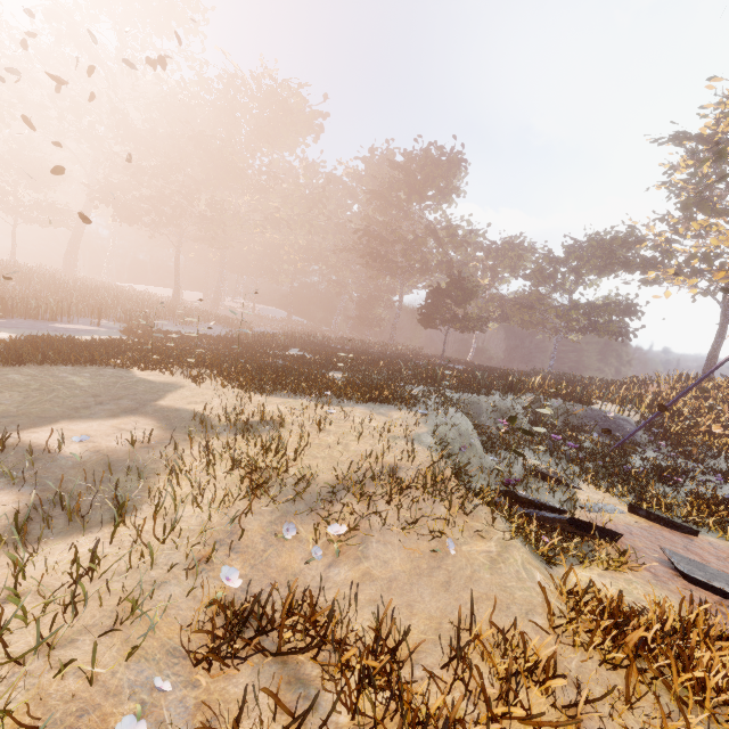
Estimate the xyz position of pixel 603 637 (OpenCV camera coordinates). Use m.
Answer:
(2.57, 2.93, 3.92)

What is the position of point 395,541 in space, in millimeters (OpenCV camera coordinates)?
(430, 2433, 5008)

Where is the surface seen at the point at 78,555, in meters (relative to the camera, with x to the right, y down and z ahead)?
(-2.89, 1.93, 3.68)

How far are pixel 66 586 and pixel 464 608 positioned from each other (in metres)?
3.99

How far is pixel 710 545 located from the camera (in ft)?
23.7

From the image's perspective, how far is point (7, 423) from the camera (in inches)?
252

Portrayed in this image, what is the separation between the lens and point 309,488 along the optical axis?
559 centimetres

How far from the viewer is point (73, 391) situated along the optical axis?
8219 mm

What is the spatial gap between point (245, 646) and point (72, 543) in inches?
79.8

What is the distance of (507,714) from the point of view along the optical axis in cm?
288

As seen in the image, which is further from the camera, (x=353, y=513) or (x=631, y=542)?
(x=631, y=542)

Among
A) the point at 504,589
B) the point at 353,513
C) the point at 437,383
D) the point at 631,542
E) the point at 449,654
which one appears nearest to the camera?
the point at 449,654

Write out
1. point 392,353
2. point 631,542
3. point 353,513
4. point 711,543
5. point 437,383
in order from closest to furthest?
point 353,513 → point 631,542 → point 711,543 → point 437,383 → point 392,353

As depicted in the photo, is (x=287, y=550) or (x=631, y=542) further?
(x=631, y=542)

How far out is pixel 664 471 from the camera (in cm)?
1164

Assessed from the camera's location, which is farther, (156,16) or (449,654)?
(156,16)

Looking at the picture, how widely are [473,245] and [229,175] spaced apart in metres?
32.8

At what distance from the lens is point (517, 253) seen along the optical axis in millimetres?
52406

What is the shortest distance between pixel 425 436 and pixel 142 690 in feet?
20.8

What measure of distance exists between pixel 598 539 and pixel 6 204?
6056cm

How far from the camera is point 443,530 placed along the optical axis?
5227mm

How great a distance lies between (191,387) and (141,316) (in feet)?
59.5

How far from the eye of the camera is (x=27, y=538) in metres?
3.89
